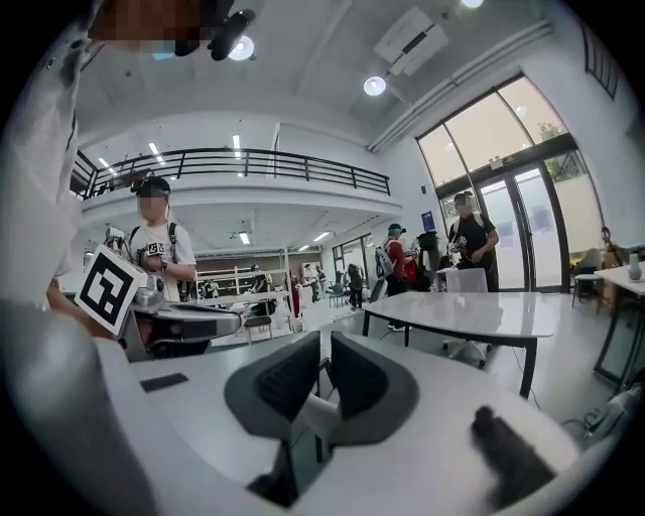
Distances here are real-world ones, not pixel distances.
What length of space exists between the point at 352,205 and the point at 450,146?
3224 mm

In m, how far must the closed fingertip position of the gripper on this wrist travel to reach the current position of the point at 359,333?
2.704

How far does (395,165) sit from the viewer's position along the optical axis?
4.241m

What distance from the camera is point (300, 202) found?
300.5cm

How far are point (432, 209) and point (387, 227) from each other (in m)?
1.630

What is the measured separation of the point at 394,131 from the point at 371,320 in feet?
17.445

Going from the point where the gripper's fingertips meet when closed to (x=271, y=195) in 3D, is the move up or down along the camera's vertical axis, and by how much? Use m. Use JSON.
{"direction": "up", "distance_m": 1.288}

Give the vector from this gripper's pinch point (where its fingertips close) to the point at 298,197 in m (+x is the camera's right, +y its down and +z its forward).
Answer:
(-0.541, -1.312, 2.896)

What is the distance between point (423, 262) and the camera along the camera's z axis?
342.1 cm

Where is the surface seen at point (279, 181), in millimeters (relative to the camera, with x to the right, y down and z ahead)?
(-912, -1518, 2794)

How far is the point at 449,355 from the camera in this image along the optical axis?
1.211 meters

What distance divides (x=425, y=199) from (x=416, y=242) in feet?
4.025

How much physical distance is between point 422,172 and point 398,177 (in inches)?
33.07

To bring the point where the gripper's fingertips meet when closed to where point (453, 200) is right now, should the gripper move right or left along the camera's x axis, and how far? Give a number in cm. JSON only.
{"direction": "right", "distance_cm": 327.3}

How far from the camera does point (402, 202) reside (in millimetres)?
4204

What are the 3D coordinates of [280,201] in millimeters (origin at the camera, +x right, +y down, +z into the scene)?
(-881, -1121, 2841)

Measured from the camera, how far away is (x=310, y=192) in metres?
3.121

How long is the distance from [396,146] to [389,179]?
1.171 m

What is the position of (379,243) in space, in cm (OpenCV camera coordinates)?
(193.1, -51.2, 524.2)

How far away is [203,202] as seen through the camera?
7.411 ft

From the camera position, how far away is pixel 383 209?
3.956 metres

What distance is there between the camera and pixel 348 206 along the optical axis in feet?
11.384
